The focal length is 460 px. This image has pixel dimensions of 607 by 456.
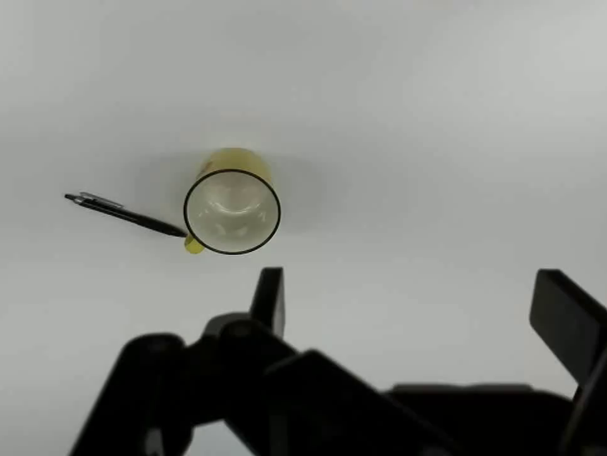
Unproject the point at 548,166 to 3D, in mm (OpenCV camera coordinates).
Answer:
(316, -79, 584)

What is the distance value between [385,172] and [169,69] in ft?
0.883

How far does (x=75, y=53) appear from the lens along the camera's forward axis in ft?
1.553

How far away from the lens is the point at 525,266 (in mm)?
656

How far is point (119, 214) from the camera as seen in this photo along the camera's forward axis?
0.553 m

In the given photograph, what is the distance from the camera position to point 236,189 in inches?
21.63

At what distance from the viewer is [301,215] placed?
582 mm

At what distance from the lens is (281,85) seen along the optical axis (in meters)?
0.507

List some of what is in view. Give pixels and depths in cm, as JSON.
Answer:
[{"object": "pen", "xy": [129, 217], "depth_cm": 55.5}, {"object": "cup", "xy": [236, 160], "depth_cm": 49.2}]

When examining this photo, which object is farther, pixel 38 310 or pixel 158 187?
pixel 38 310

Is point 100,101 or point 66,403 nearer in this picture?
point 100,101

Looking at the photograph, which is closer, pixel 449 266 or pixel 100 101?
pixel 100 101

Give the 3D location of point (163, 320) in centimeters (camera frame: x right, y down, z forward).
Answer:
(-18.8, 12.4, 63.5)

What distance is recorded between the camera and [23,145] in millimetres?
510

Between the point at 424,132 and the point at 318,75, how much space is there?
14.4cm

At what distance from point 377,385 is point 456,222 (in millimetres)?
301

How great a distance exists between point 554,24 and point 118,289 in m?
0.607

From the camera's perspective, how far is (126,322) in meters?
0.630
